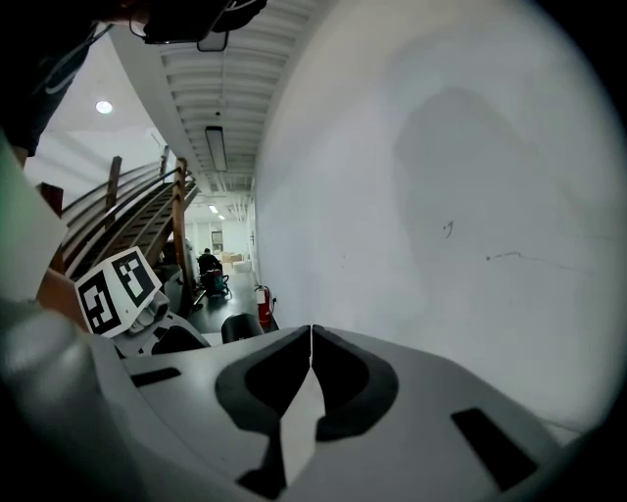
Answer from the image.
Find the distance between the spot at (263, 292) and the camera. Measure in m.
1.45

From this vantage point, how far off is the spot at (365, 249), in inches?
12

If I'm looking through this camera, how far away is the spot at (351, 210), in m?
0.35

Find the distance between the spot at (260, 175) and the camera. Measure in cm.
171

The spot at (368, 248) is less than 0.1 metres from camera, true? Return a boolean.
False

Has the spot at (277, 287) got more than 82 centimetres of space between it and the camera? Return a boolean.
True

